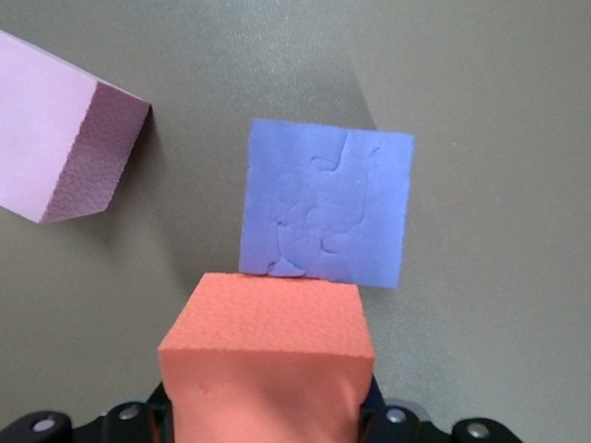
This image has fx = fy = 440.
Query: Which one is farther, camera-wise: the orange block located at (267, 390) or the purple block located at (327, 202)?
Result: the purple block
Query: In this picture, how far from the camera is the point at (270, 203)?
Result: 16.7 cm
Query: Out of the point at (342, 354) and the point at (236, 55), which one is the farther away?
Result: the point at (236, 55)
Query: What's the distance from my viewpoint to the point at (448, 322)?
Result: 23.4 cm
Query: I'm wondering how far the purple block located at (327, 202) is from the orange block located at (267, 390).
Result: 7.5 cm
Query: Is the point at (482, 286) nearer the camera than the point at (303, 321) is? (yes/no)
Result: no
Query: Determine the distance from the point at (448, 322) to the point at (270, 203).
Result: 12.8 cm
